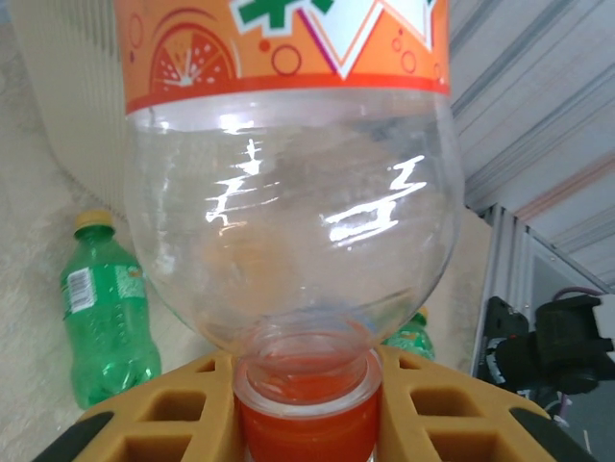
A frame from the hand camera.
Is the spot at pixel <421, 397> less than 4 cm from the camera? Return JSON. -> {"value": false}
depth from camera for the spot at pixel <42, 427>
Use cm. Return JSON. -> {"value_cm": 27.6}
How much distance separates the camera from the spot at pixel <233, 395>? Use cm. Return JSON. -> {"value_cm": 7.4}
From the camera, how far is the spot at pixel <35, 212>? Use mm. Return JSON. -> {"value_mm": 348}
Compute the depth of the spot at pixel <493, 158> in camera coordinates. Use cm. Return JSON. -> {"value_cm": 63.8}
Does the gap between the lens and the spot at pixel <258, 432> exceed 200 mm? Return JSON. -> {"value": false}
